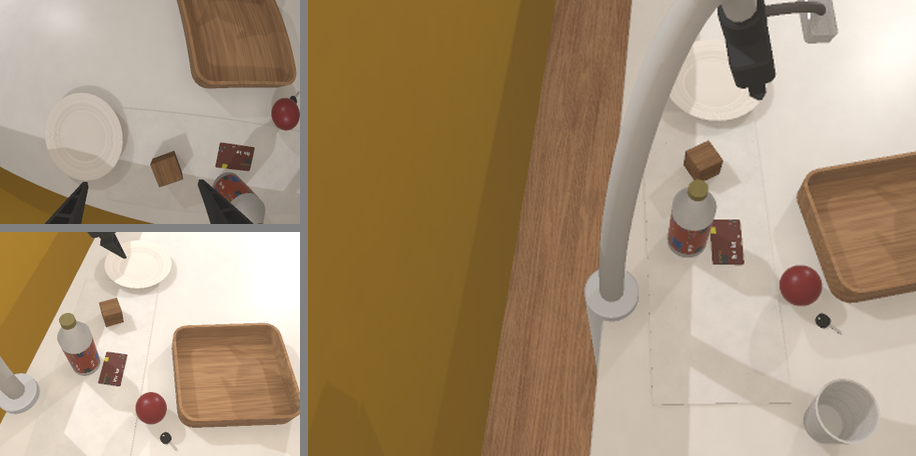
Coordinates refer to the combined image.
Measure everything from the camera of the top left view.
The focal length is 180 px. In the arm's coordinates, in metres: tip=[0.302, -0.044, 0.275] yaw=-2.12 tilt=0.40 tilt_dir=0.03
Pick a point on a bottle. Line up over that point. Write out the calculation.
Bottle: at (242, 198)
Where the gripper would land: (161, 138)
Gap right in the picture ≈ 0.138 m
Gap up in the picture ≈ -0.074 m
Picture right, in the arm's axes = (cos(yaw), sin(yaw)) = (cos(-2.12), sin(-2.12)) = (-0.522, -0.853)
Picture up, in the arm's axes = (-sin(yaw), cos(yaw)) = (0.853, -0.522)
Move = gap right × picture right + gap up × picture up = 0.138 × (-0.522, -0.853) + (-0.074) × (0.853, -0.522) = (-0.135, -0.079) m
New position = tip + move = (0.302, -0.044) + (-0.135, -0.079) = (0.167, -0.123) m
Distance to move = √((-0.135)² + (-0.079)²) = 0.156 m
Lined up before moving (within 0.02 m)? 0.156 ≥ 0.02, so no
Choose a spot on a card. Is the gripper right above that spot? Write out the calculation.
Card: at (235, 156)
Where the gripper would land: (161, 138)
Gap right in the picture ≈ 0.162 m
Gap up in the picture ≈ -0.037 m
Picture right, in the arm's axes = (cos(yaw), sin(yaw)) = (cos(-2.12), sin(-2.12)) = (-0.522, -0.853)
Picture up, in the arm's axes = (-sin(yaw), cos(yaw)) = (0.853, -0.522)
Move = gap right × picture right + gap up × picture up = 0.162 × (-0.522, -0.853) + (-0.037) × (0.853, -0.522) = (-0.116, -0.119) m
New position = tip + move = (0.302, -0.044) + (-0.116, -0.119) = (0.186, -0.163) m
Distance to move = √((-0.116)² + (-0.119)²) = 0.166 m
Lined up (within 0.02 m)? 0.166 ≥ 0.02, so no
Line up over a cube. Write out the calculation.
Cube: at (166, 169)
Where the gripper would land: (161, 138)
Gap right in the picture ≈ 0.014 m
Gap up in the picture ≈ -0.051 m
Picture right, in the arm's axes = (cos(yaw), sin(yaw)) = (cos(-2.12), sin(-2.12)) = (-0.522, -0.853)
Picture up, in the arm's axes = (-sin(yaw), cos(yaw)) = (0.853, -0.522)
Move = gap right × picture right + gap up × picture up = 0.014 × (-0.522, -0.853) + (-0.051) × (0.853, -0.522) = (-0.051, 0.015) m
New position = tip + move = (0.302, -0.044) + (-0.051, 0.015) = (0.251, -0.029) m
Distance to move = √((-0.051)² + 0.015²) = 0.053 m
Lined up before moving (within 0.02 m)? 0.053 ≥ 0.02, so no
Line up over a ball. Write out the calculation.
Ball: at (285, 114)
Where the gripper would land: (161, 138)
Gap right in the picture ≈ 0.247 m
Gap up in the picture ≈ 0.058 m
Picture right, in the arm's axes = (cos(yaw), sin(yaw)) = (cos(-2.12), sin(-2.12)) = (-0.522, -0.853)
Picture up, in the arm's axes = (-sin(yaw), cos(yaw)) = (0.853, -0.522)
Move = gap right × picture right + gap up × picture up = 0.247 × (-0.522, -0.853) + 0.058 × (0.853, -0.522) = (-0.079, -0.241) m
New position = tip + move = (0.302, -0.044) + (-0.079, -0.241) = (0.223, -0.285) m
Distance to move = √((-0.079)² + (-0.241)²) = 0.254 m
Lined up before moving (within 0.02 m)? 0.254 ≥ 0.02, so no
